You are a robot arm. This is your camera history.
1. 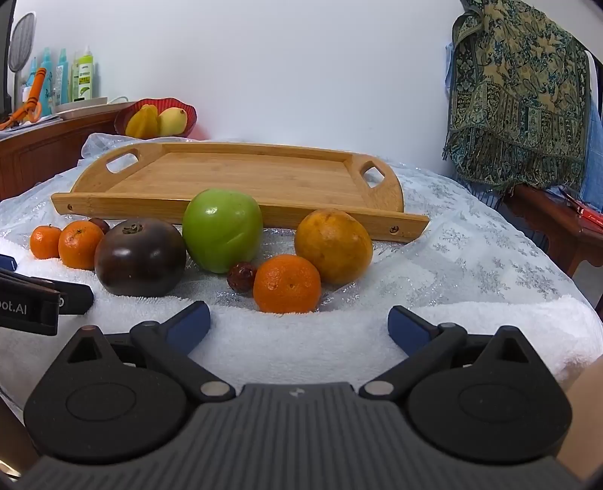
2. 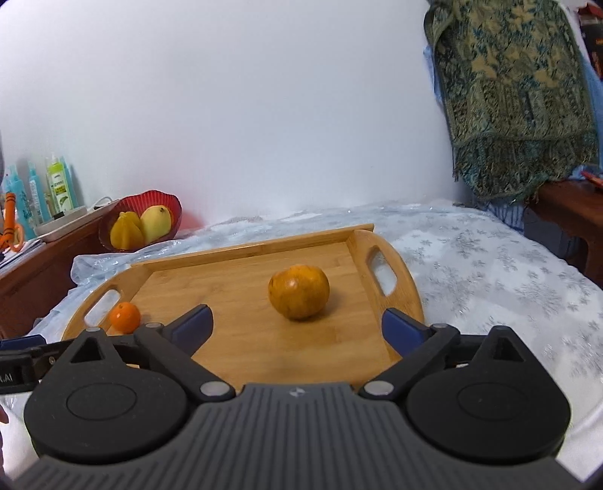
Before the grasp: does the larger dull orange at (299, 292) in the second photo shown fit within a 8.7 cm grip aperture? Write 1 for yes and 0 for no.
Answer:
1
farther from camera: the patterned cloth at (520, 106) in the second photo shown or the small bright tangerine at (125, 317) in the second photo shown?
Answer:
The patterned cloth, it's more distant.
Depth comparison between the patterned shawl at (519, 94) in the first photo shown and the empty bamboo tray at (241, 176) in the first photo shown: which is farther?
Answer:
The patterned shawl is the more distant one.
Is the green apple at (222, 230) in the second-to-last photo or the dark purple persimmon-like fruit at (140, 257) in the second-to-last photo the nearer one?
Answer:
The nearer one is the dark purple persimmon-like fruit.
